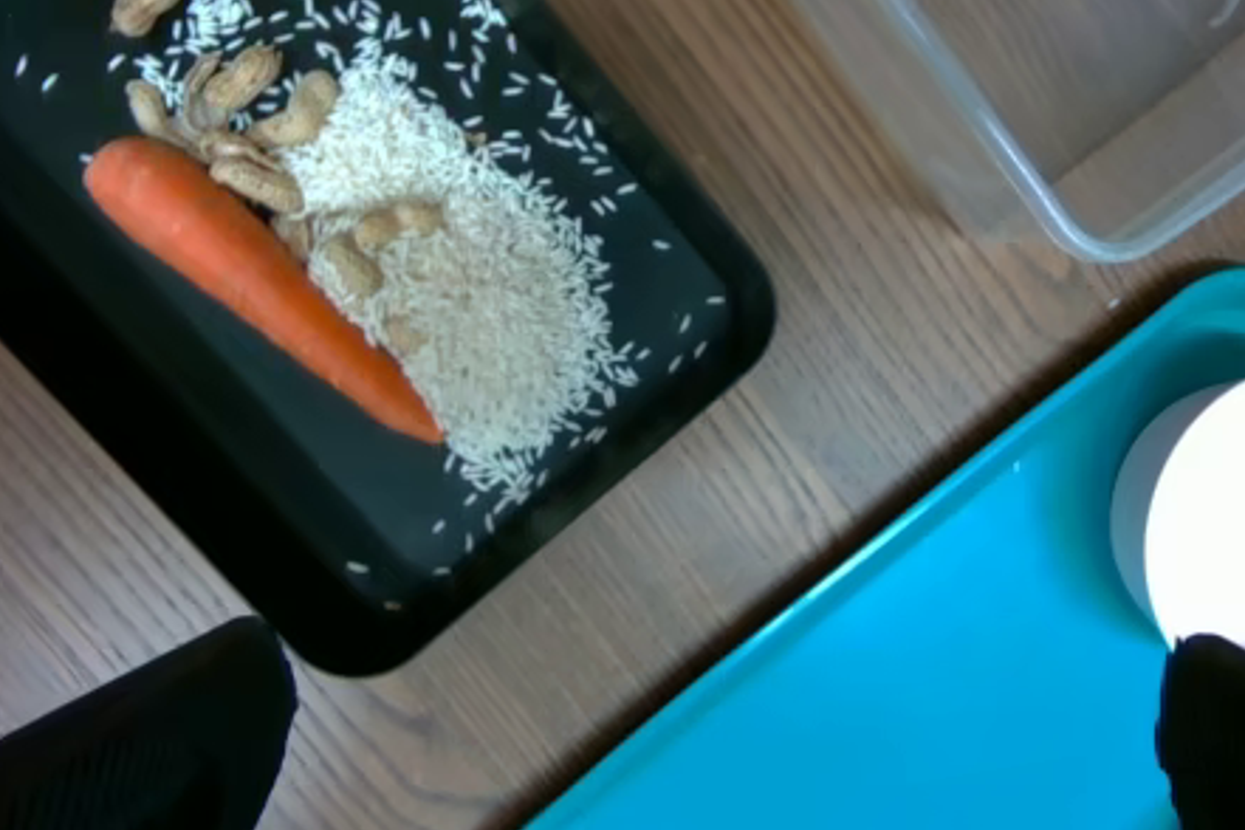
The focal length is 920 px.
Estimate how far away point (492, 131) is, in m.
0.311
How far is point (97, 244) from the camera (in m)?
0.301
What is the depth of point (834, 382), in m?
0.331
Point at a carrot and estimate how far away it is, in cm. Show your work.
Location: (176, 213)
Opposite edges: (105, 147), (428, 442)
Span in the image = sqrt((428 - 105)**2 + (442 - 147)**2) = 437 px
Physical span ~ 13.2 cm
Depth = focal length * physical span / span in the image = 920 * 13.2 / 437 = 27.8 cm
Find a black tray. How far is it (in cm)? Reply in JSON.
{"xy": [283, 495], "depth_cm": 31.0}
